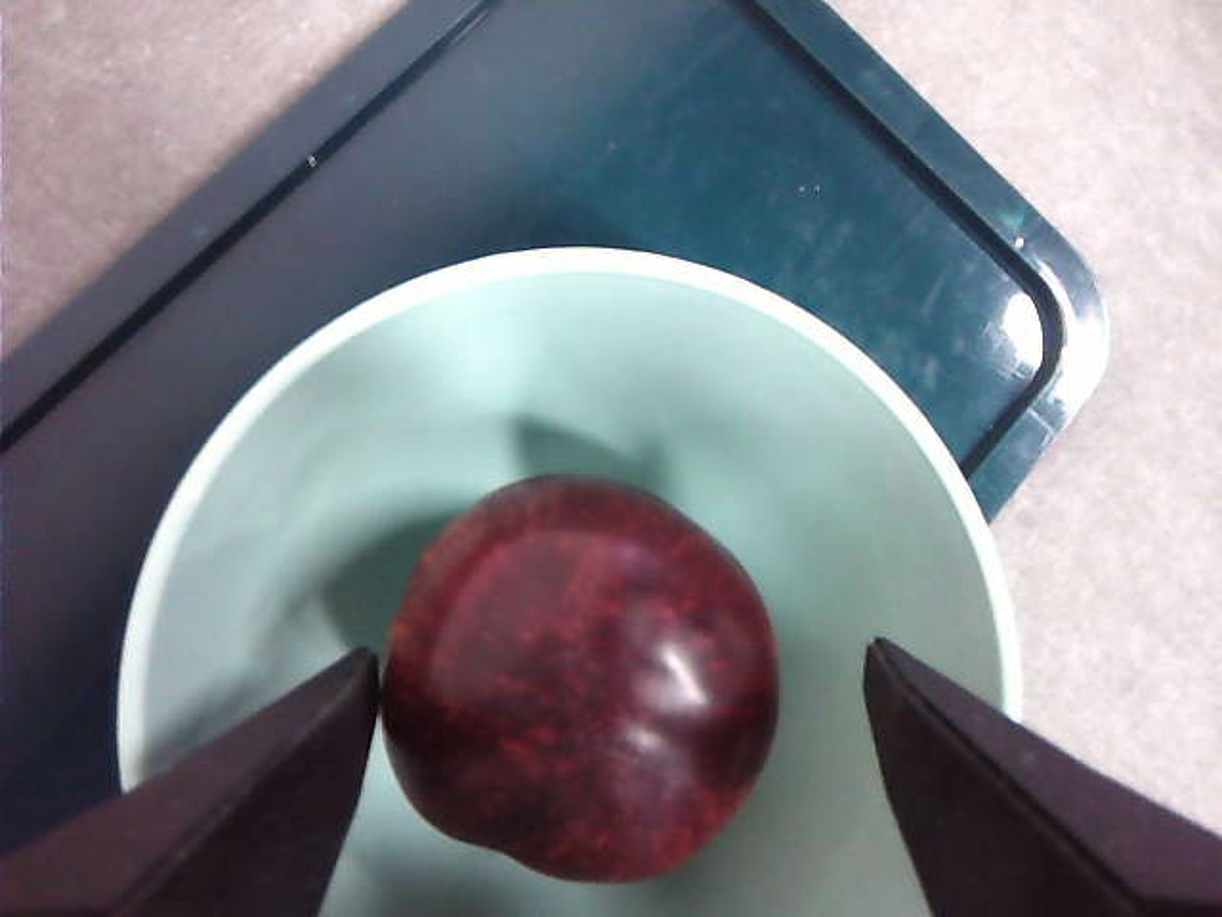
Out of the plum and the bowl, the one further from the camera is the bowl.
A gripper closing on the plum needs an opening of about 5.5 cm.
